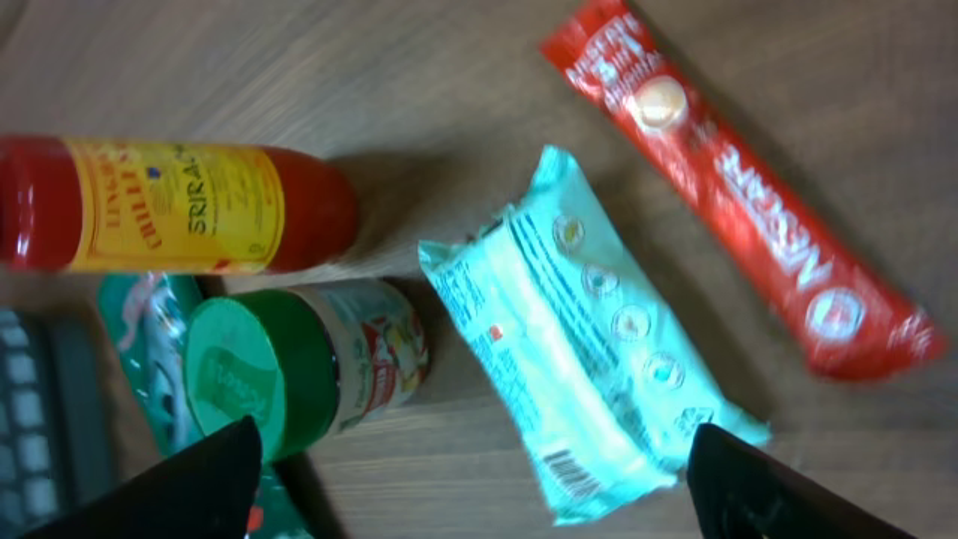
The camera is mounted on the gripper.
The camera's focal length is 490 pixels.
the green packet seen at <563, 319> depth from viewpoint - 6.3 inches.
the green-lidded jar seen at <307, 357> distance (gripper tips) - 3.8 inches.
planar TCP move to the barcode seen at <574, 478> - Right by 1.4 inches and down by 2.6 inches.
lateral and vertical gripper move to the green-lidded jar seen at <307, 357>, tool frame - Left by 2.3 inches and down by 1.1 inches.
